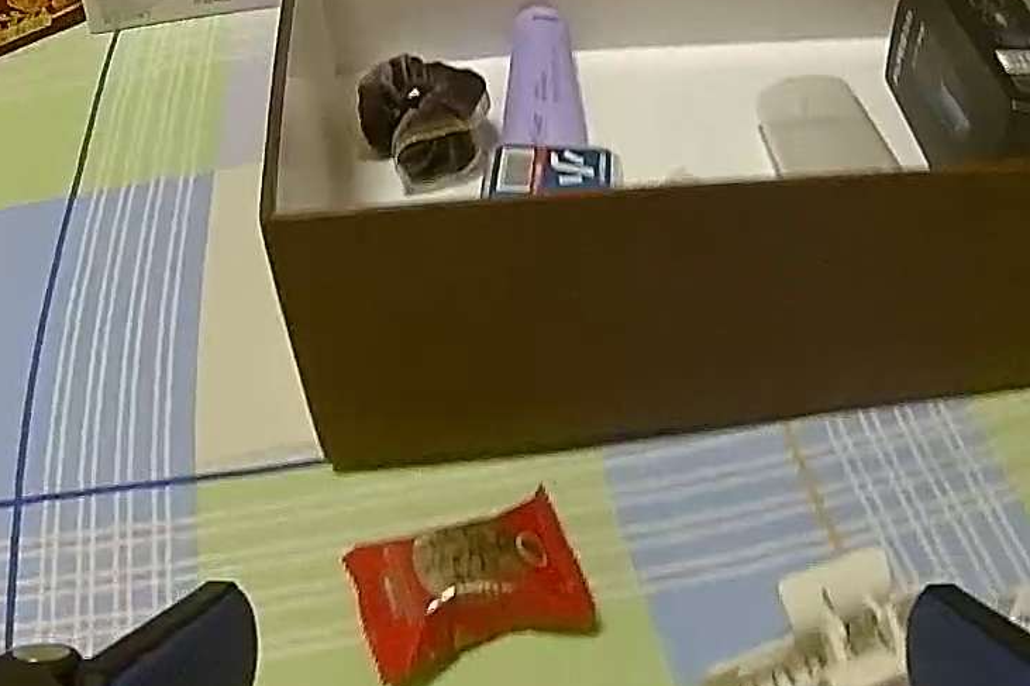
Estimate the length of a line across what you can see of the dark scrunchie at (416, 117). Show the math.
Physical size: about 6.1 cm
Opposite edges: (358, 127), (493, 120)
Size in the image = sqrt((493 - 358)^2 + (127 - 120)^2) = 135 px
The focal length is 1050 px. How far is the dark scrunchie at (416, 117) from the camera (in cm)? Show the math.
Distance from the camera = focal length * physical size / size in the image = 1050 * 6.1 / 135 = 47.4 cm
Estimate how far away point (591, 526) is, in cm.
35.4
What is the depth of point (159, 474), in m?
0.358
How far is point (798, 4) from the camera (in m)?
0.522
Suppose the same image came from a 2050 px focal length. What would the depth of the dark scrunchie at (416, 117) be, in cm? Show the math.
Distance from the camera = focal length * physical size / size in the image = 2050 * 6.1 / 135 = 92.6 cm
